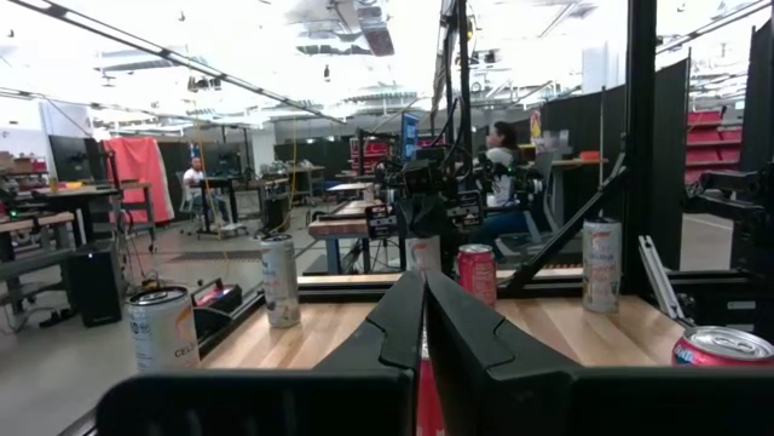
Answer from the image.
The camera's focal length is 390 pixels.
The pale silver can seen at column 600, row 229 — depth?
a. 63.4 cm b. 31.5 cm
a
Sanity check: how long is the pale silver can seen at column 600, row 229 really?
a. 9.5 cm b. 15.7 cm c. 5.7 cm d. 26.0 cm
b
